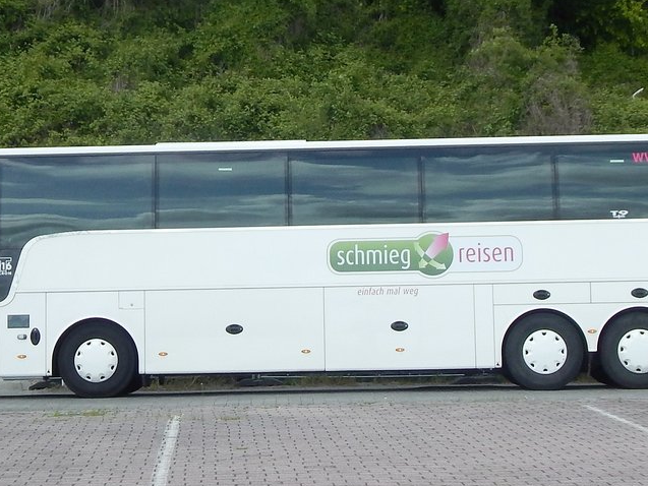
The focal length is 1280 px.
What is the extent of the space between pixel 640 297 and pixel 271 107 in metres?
13.0

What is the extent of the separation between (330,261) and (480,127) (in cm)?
1215

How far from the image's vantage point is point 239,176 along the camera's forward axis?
61.1 ft

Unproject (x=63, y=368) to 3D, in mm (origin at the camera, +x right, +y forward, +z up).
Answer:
(-3768, 18702, -1816)

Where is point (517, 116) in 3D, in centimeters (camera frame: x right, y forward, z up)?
(459, 3023, 301)

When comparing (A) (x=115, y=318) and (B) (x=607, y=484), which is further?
(A) (x=115, y=318)

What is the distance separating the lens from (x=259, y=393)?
19507 millimetres

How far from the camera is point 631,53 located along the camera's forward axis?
36.2 m

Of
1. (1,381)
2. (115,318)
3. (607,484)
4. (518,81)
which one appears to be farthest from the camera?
(518,81)

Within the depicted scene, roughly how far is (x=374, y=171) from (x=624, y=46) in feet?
64.7

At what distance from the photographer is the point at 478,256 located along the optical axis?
18.5 metres

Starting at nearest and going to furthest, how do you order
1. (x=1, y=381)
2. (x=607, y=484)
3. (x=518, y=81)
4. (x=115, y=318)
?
1. (x=607, y=484)
2. (x=115, y=318)
3. (x=1, y=381)
4. (x=518, y=81)

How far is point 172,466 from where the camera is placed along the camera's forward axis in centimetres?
1144

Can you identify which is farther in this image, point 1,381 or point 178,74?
point 178,74

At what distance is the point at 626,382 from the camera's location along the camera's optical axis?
1845 cm

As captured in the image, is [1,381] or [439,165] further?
[1,381]

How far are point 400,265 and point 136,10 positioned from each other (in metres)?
18.9

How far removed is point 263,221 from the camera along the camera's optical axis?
18.6m

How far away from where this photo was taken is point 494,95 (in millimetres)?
31069

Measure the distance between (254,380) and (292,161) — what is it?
4.67 meters

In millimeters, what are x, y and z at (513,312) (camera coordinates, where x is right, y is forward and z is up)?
(2732, 18459, -1005)

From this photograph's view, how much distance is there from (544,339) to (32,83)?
52.8ft

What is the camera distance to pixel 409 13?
116 ft
